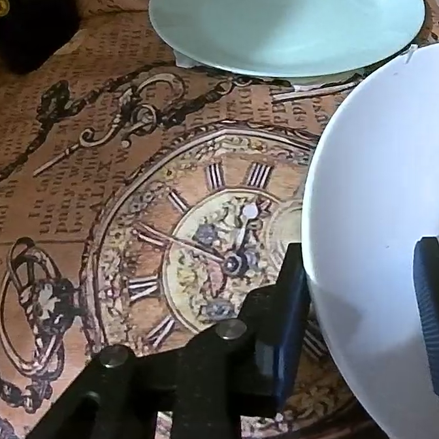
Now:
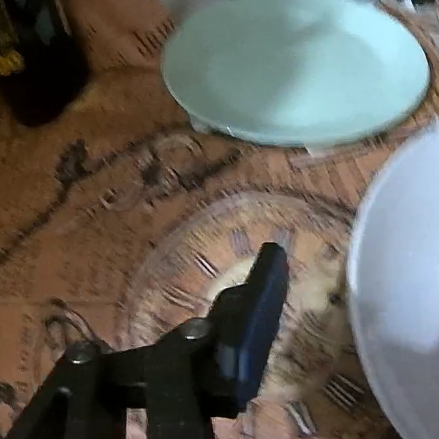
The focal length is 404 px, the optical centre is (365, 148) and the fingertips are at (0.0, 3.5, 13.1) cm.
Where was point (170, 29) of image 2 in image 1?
out of view
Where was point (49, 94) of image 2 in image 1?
[38, 43]
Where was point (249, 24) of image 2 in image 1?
out of view
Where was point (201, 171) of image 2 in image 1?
[182, 107]
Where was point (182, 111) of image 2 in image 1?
[167, 49]
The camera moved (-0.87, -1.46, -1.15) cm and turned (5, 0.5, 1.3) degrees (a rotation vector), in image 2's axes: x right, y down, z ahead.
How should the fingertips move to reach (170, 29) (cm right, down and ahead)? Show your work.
Match in image 1: out of view, so can't triangulate
Depth ≈ 26.1 cm
Right of the camera ≈ -14.3 cm
Down from the camera ≈ -8.7 cm
From the fingertips = (right, down, depth) − fingertips = (-14.3, -8.7, 26.1) − (0.0, 3.5, 13.1) = (-14.3, -12.2, 13.0) cm
If I closed now, would that point be between the fingertips? no
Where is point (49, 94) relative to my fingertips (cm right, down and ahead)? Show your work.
Match in image 1: (38, 43)
Lens distortion: too large to triangulate
Depth ≈ 21.6 cm
Right of the camera ≈ -22.1 cm
Down from the camera ≈ -3.8 cm
From the fingertips = (right, down, depth) − fingertips = (-22.1, -3.8, 21.6) − (0.0, 3.5, 13.1) = (-22.1, -7.3, 8.5) cm
If I closed now, would that point be between the fingertips? no
